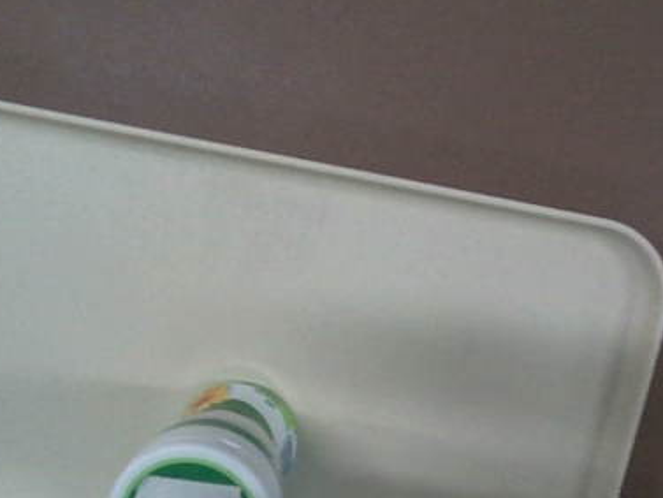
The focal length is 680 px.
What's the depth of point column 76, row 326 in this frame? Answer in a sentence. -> Point column 76, row 326 lies at roughly 29.4 cm from the camera.
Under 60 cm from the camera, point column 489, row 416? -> Yep
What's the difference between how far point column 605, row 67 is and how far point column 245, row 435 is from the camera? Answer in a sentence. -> How much farther point column 605, row 67 is than point column 245, row 435 from the camera: 4.6 cm.
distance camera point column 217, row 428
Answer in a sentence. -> Point column 217, row 428 is at a depth of 22.8 cm.
